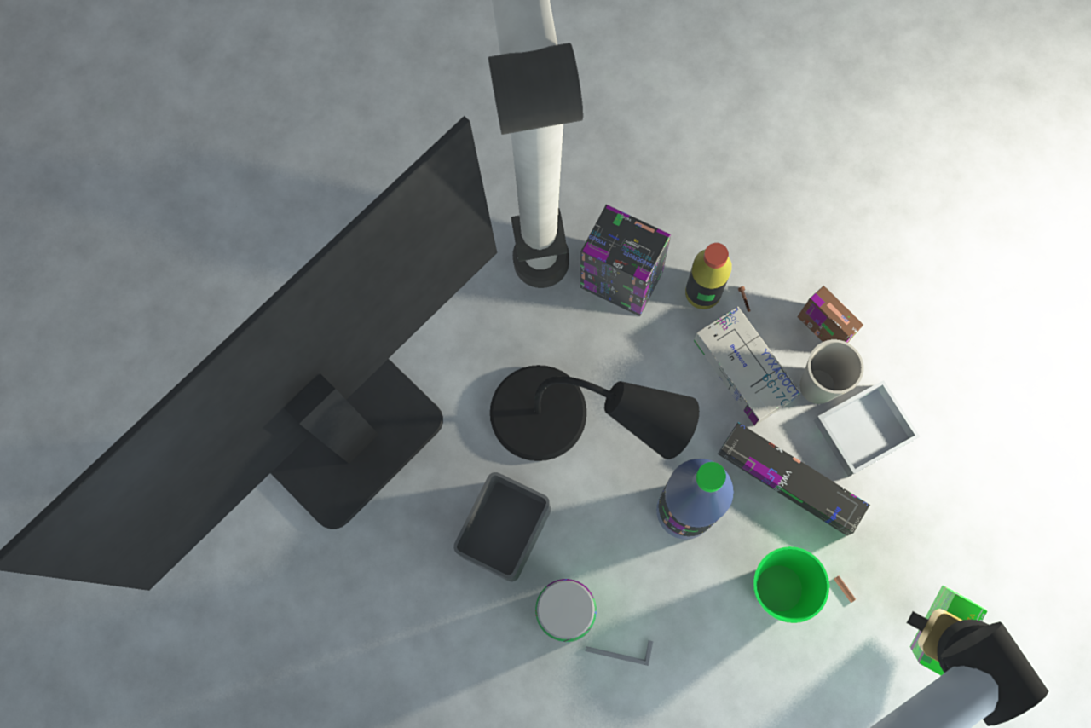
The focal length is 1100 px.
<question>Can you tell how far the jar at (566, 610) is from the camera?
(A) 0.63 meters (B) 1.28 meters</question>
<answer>B</answer>
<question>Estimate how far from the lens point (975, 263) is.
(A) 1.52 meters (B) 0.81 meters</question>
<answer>A</answer>
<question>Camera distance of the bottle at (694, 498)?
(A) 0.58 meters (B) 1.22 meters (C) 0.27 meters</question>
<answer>B</answer>
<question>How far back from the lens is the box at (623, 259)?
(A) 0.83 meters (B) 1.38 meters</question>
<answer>B</answer>
